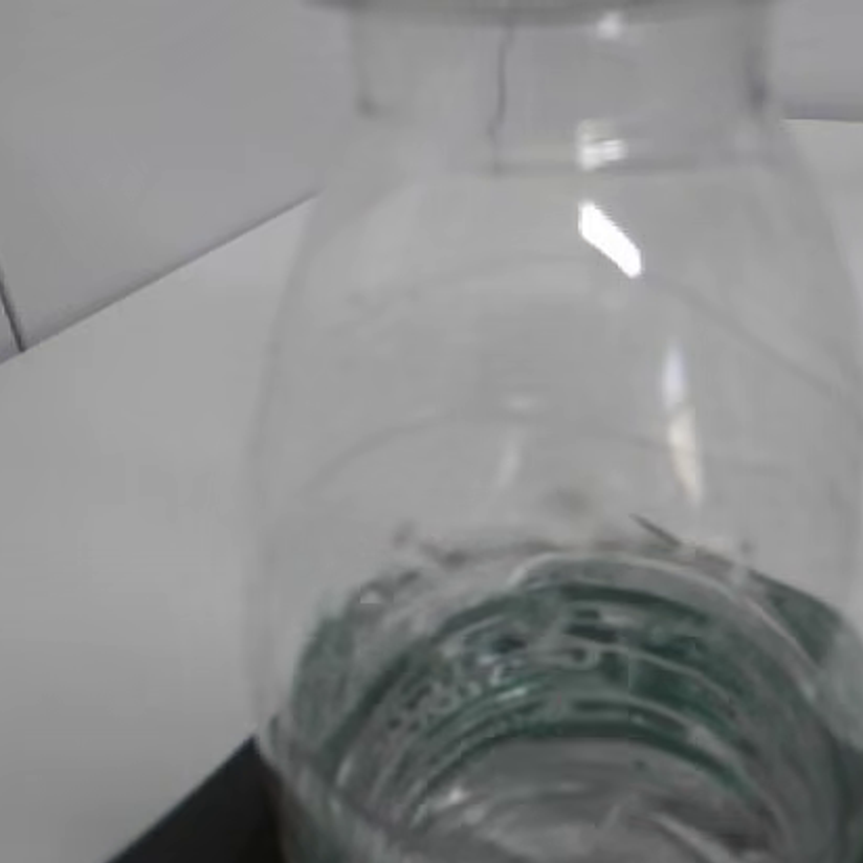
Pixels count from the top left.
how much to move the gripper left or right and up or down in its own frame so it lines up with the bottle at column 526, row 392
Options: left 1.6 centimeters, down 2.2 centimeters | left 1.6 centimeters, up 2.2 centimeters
left 1.6 centimeters, down 2.2 centimeters
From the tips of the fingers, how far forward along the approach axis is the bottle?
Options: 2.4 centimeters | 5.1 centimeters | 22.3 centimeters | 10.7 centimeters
22.3 centimeters
